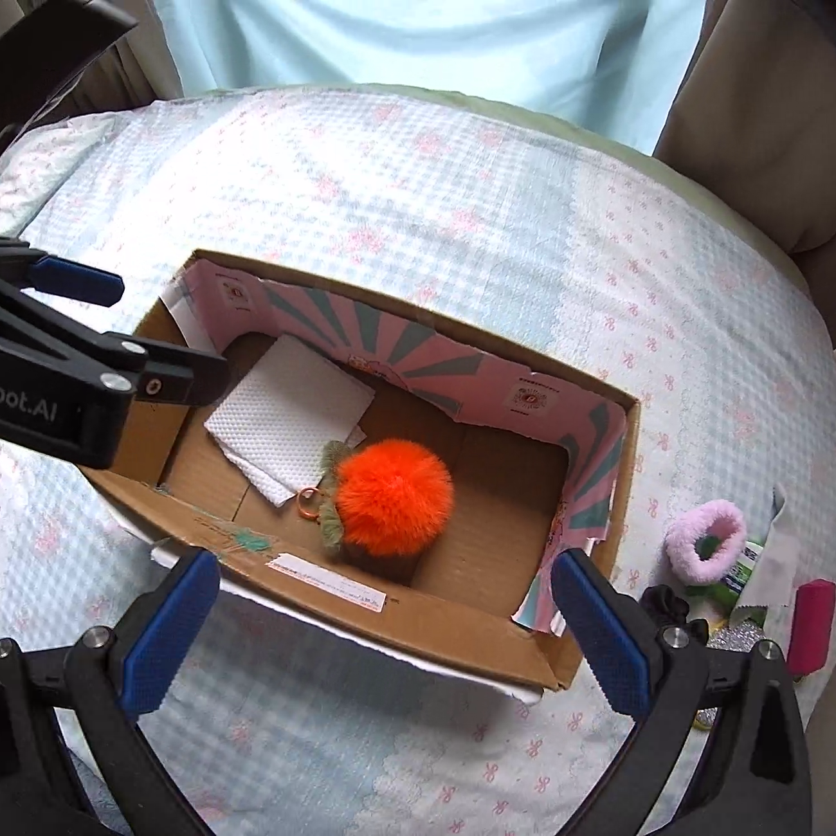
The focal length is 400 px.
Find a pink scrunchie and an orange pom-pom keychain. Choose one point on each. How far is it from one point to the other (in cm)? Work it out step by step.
Pink scrunchie: pixel (719, 517), depth ~ 21.2 cm
Orange pom-pom keychain: pixel (390, 492), depth ~ 22.5 cm
Gap in the image plane ~ 24.9 cm
Depth gap = 22.5 - 21.2 = 1.3 cm
Distance = sqrt(gap in the image plane**2 + depth gap**2) = sqrt(24.9**2 + 1.3**2) = 24.9 cm
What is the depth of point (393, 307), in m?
0.219
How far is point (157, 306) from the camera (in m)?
0.227
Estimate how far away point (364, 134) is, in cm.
42.5
